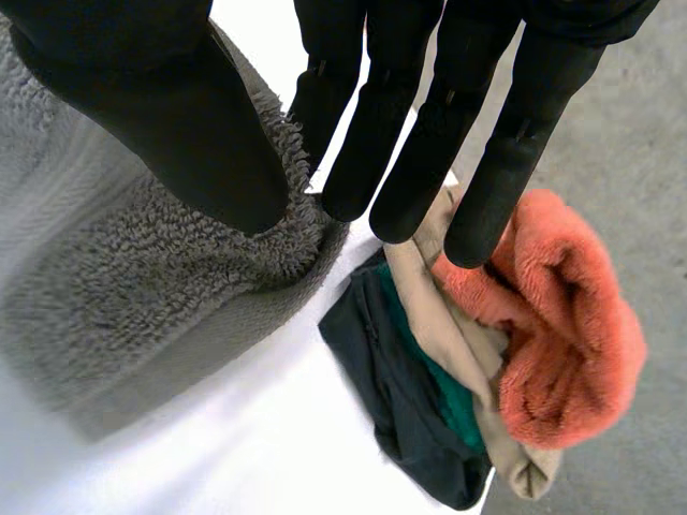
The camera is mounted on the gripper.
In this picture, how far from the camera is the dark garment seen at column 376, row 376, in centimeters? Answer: 33.6 centimeters.
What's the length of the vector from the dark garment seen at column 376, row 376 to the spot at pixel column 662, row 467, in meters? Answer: 0.657 meters.
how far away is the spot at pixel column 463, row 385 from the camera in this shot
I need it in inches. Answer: 13.0 inches.
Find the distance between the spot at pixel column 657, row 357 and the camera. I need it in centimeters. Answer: 63.2 centimeters.
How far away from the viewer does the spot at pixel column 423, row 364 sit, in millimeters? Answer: 344 millimeters.
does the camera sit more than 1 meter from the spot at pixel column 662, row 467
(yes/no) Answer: No.
